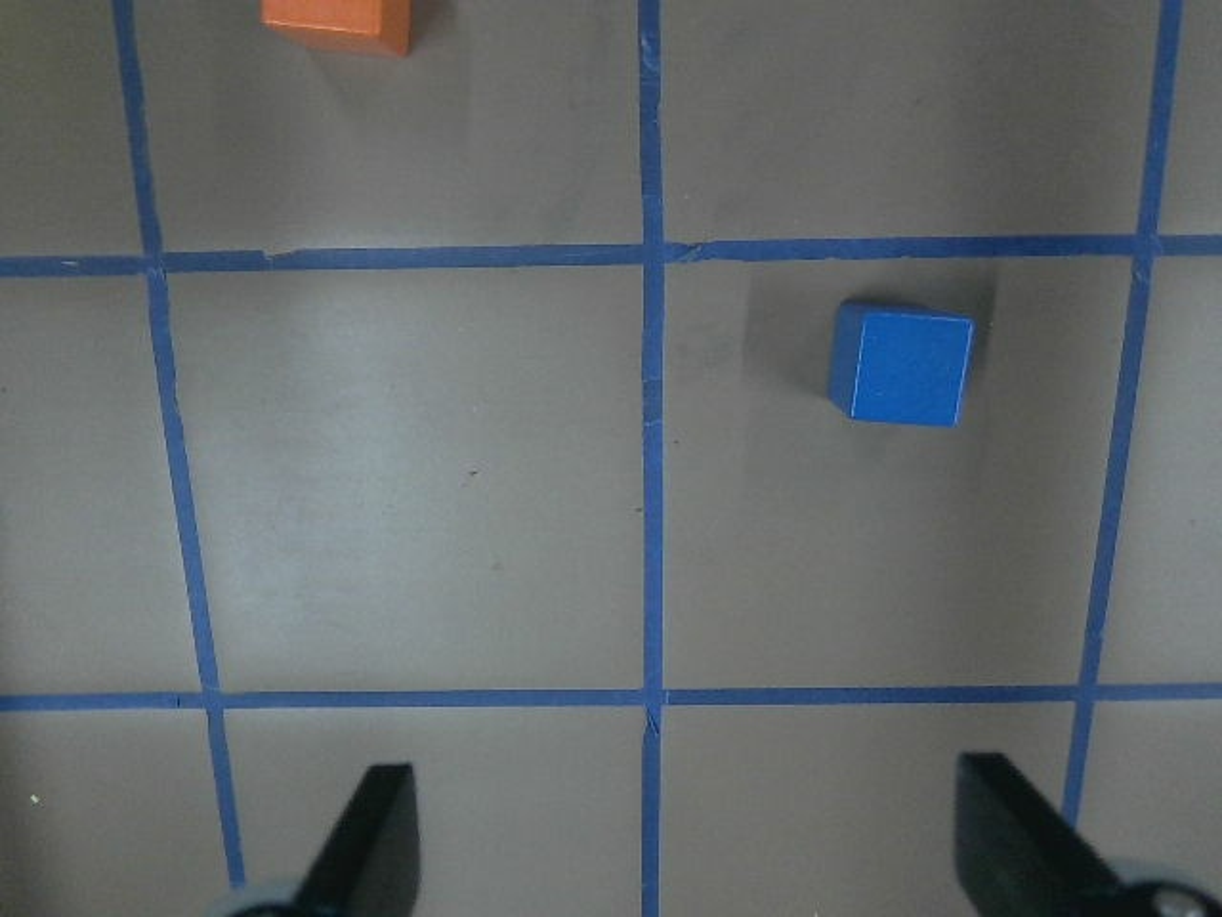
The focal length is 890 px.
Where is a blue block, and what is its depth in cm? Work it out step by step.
Location: (898, 354)
Edge pixels: (833, 357), (966, 371)
Apparent span = sqrt((966 - 833)**2 + (371 - 357)**2) = 134 px
True span ~ 6.1 cm
Depth = focal length * true span / apparent span = 890 * 6.1 / 134 = 40.5 cm
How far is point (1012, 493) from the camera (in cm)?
46.0
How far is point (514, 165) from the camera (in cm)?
42.4
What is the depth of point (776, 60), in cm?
41.2
